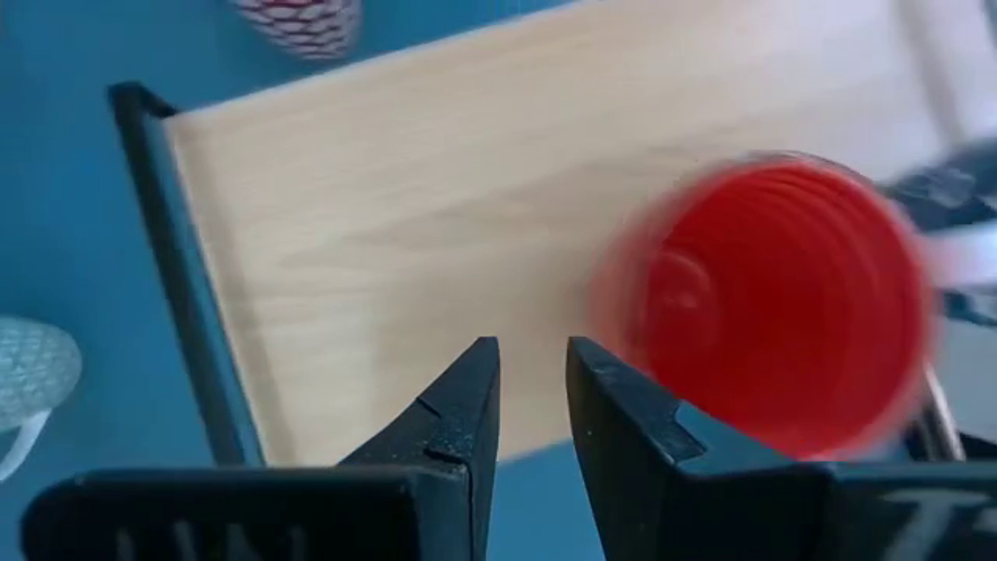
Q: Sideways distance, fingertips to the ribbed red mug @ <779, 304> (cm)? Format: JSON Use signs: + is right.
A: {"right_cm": 10.8}
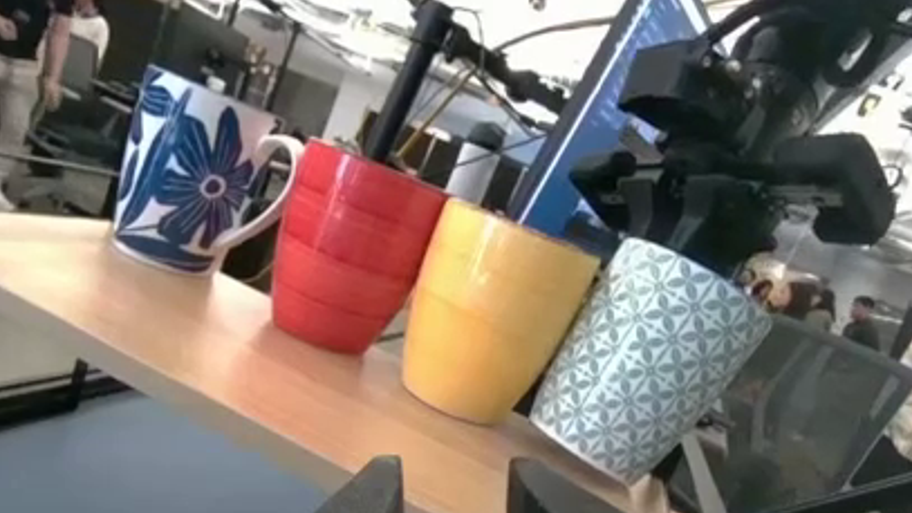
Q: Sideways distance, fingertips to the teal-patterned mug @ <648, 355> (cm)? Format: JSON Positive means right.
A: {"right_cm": 10.7}
